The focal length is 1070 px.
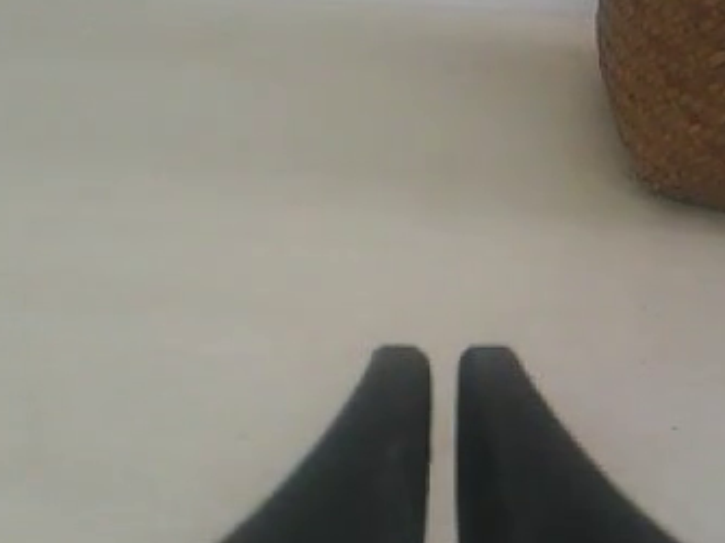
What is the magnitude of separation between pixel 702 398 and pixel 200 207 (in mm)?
235

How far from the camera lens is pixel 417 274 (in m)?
0.454

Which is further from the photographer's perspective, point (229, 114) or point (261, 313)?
point (229, 114)

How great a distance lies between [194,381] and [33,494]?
6.6cm

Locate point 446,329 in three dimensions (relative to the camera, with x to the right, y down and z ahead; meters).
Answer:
(0.033, 0.023, 0.426)

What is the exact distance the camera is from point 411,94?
1.925ft

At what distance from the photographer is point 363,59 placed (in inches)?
24.40

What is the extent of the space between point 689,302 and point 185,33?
34.8 centimetres

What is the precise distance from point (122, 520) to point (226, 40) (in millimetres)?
351

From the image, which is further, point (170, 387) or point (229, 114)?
point (229, 114)

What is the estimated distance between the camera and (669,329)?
1.402 feet

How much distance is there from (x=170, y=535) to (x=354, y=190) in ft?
0.675

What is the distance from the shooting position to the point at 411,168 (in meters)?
0.524

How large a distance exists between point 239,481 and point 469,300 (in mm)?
126

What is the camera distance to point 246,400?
395 millimetres

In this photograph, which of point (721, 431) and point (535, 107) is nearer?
point (721, 431)

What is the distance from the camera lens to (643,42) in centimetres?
48.3

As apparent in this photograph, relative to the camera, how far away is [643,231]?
0.483 meters

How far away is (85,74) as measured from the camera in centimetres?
59.1

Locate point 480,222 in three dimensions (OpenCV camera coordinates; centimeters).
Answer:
(5.4, -2.2, 48.6)

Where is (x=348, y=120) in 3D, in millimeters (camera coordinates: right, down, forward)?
(-8, -79, 560)
